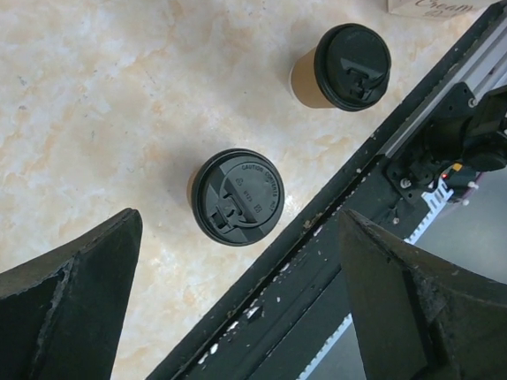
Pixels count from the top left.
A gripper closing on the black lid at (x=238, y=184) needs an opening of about 8.6 centimetres.
